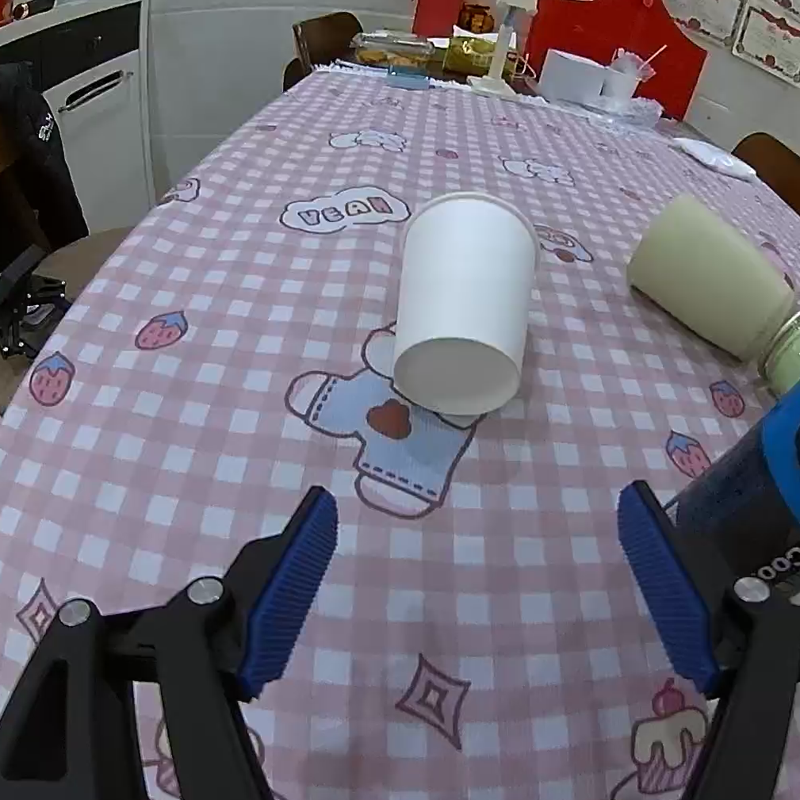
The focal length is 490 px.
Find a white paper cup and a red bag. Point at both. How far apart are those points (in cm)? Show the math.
White paper cup: pixel (468, 255), depth ≈ 20.8 cm
Red bag: pixel (627, 15), depth ≈ 84.3 cm
Difference in the image plane ≈ 80.3 cm
Depth difference = 84.3 - 20.8 = 63.5 cm
Total distance = √(difference in the image plane² + depth difference²) = √(80.3² + 63.5²) = 102.4 cm
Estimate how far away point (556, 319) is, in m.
0.292
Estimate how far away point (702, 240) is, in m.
0.277
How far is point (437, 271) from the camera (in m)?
0.204
